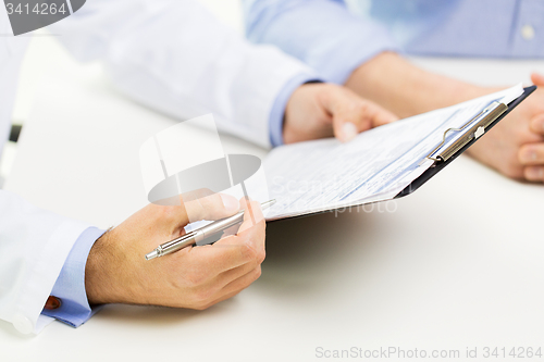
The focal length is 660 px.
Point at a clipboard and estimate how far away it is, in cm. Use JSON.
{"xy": [446, 149], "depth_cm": 60.9}
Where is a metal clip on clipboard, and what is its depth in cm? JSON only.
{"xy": [468, 134], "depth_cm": 62.6}
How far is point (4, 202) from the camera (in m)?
0.671
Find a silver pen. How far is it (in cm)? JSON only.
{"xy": [200, 234], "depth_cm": 61.2}
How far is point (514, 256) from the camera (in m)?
0.690
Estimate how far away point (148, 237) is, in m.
0.629
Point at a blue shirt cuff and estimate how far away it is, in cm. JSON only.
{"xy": [75, 283], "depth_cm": 64.4}
